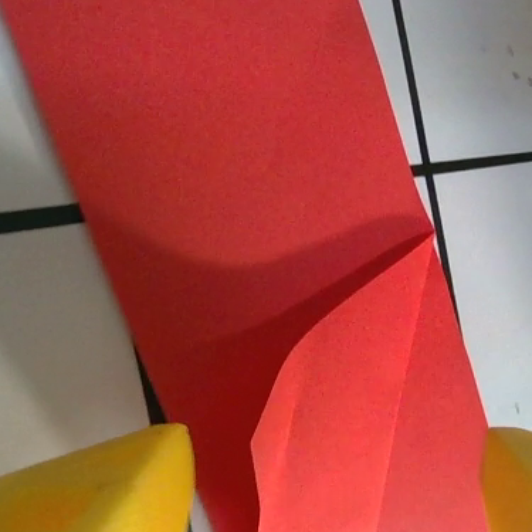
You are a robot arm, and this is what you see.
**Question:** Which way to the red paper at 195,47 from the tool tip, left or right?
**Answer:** left

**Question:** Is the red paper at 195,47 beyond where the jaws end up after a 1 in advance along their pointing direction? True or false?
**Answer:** true

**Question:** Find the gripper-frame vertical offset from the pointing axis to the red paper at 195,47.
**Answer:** 2.2 in up

